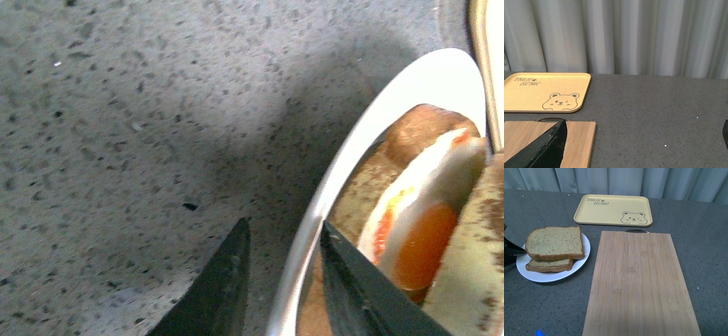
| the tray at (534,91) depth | 0.66 meters |
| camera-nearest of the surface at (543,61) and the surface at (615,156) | the surface at (615,156) |
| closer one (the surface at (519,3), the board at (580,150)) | the board at (580,150) |
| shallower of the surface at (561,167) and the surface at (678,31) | the surface at (561,167) |
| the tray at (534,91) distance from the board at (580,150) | 0.34 meters |
